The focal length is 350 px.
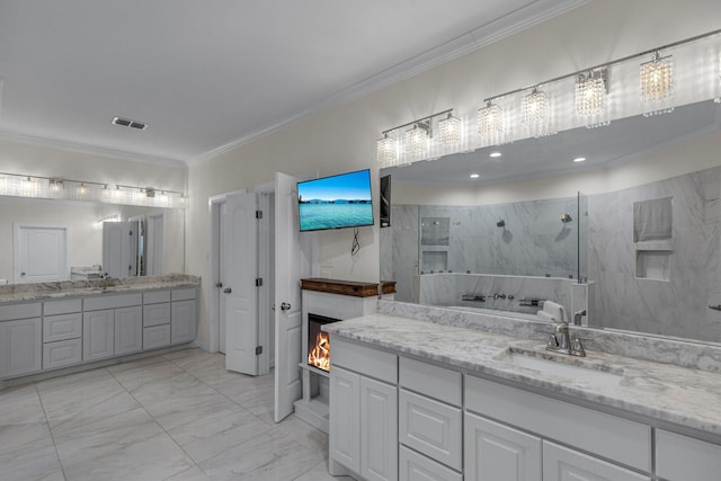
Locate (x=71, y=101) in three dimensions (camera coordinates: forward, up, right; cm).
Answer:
(318, 124, -260)

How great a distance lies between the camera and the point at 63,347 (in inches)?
152

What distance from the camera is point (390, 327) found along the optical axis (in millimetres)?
2260

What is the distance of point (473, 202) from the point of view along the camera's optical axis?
2225 mm

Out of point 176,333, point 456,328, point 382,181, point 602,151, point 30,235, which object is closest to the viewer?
point 602,151

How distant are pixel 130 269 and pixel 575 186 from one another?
16.8 ft

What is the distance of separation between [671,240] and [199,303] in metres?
5.07

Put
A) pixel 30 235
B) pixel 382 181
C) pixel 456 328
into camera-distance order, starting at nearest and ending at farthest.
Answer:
pixel 456 328
pixel 382 181
pixel 30 235

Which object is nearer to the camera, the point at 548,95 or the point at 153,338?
the point at 548,95

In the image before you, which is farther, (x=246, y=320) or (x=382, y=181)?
(x=246, y=320)

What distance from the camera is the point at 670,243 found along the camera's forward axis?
1591mm

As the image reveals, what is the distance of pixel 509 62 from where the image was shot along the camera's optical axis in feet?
6.89

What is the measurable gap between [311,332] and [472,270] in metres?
1.49

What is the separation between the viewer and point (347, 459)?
6.95 ft

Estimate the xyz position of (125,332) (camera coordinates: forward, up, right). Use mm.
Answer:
(4320, -1126, -2863)

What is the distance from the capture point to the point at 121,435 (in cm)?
269

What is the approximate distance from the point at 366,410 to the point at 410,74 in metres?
2.27

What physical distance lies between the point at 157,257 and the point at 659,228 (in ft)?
17.6

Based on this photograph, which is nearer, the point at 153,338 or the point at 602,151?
the point at 602,151

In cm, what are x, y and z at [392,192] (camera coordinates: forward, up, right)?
(262, 36, 24)

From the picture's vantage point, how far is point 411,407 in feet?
5.93

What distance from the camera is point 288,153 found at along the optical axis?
362cm

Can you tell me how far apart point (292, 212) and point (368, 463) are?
75.3 inches
